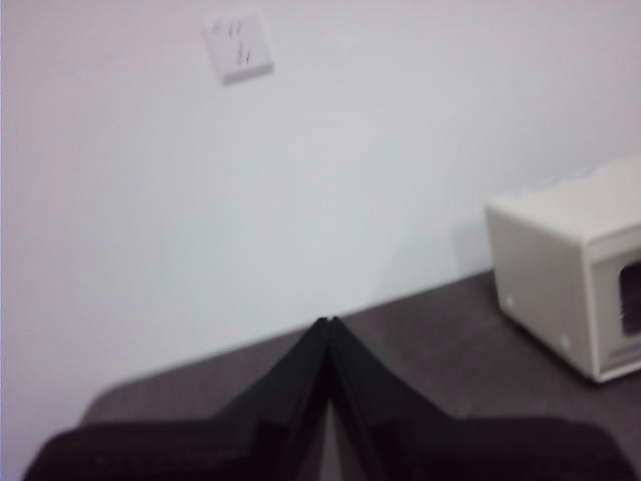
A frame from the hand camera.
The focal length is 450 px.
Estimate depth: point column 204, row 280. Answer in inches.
31.4 in, roughly.
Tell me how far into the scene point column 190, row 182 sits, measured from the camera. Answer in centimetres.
Maybe 74.9 cm.
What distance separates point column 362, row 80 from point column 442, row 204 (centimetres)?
Approximately 26.5 cm.
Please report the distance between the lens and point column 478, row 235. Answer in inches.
Looks like 34.2 in.
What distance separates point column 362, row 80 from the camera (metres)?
Depth: 0.745 m.
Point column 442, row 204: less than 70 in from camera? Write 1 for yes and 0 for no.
1
